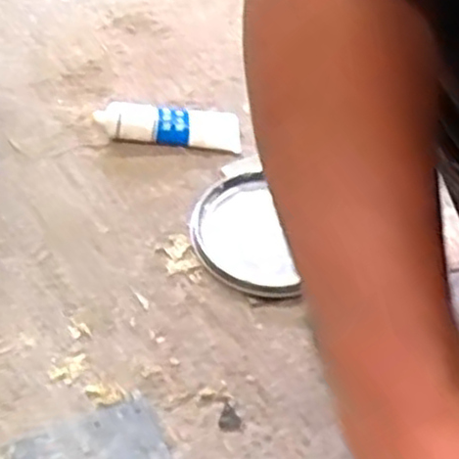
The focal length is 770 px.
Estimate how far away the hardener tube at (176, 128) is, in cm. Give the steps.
Edges: (92, 117), (241, 134)
Physical size ≈ 15.5 cm
Size in pixels = √((241 - 92)² + (134 - 117)²) = 150 px
Distance = focal length · physical size / size in pixels = 770 · 15.5 / 150 = 79.6 cm
